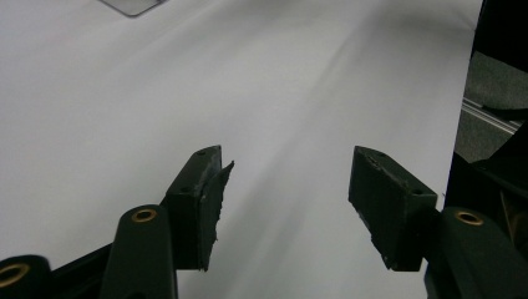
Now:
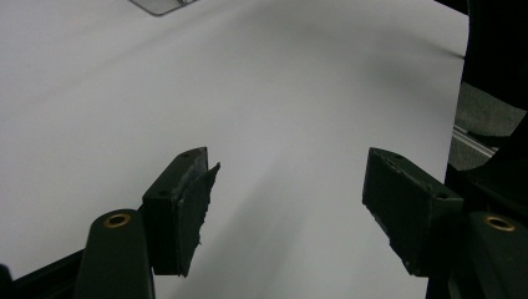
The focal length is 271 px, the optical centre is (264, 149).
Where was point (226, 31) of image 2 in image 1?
[207, 28]
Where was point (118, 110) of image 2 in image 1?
[92, 127]
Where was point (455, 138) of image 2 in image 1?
[468, 114]
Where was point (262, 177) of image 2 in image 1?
[246, 190]
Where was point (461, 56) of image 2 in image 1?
[469, 33]
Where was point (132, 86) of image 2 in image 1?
[107, 99]
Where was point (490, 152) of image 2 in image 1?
[507, 126]
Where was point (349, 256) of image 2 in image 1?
[341, 272]
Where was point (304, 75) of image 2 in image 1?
[293, 70]
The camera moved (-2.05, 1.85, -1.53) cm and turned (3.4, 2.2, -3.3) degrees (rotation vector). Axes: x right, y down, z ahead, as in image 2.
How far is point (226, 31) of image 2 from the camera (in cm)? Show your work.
Same point in image 1: (207, 28)
Lens distortion: small
Without the rotation = (207, 28) rotated by (-3.4, -2.2, 3.3) degrees = (204, 43)
Parallax in x = 204 - 226 = -22 px
Pixels from centre = 204 - 264 = -60 px
Depth = (focal length * move right - pixels from centre * move ahead) / parallax = (271 * (-2.05) - (-60) * (-1.53)) / (-22) = (-555.55 - 91.8) / (-22) = -647.35 / (-22) = 29.4 cm
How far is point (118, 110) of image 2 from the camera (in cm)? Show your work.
Same point in image 1: (92, 127)
Lens distortion: small
Without the rotation = (92, 127) rotated by (-3.4, -2.2, 3.3) degrees = (79, 132)
Parallax in x = 79 - 118 = -39 px
Pixels from centre = 79 - 264 = -185 px
Depth = (focal length * move right - pixels from centre * move ahead) / parallax = (271 * (-2.05) - (-185) * (-1.53)) / (-39) = (-555.55 - 283.05) / (-39) = -838.6 / (-39) = 21.5 cm
